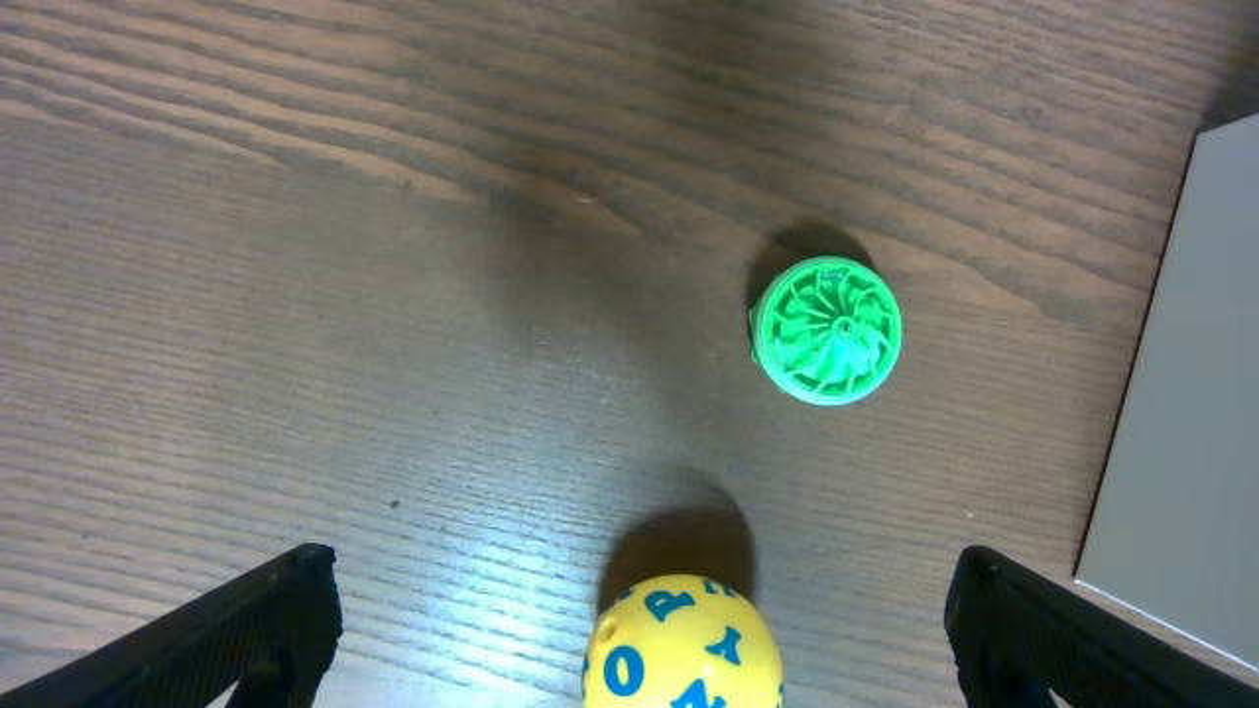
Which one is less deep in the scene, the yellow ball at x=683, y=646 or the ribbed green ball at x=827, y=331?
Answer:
The yellow ball
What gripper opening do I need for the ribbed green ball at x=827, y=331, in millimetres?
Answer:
Approximately 52 millimetres
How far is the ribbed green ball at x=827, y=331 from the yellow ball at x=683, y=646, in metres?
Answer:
Approximately 0.112 metres
